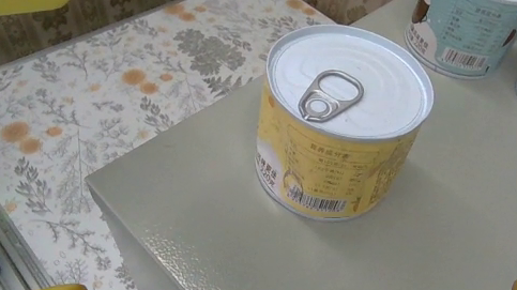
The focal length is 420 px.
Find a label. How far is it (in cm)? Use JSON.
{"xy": [325, 176], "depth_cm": 18.0}
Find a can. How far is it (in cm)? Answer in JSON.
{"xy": [347, 103], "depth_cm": 17.3}
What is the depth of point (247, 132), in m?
0.236
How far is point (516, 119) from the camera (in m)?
0.274
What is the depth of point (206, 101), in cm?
72.4
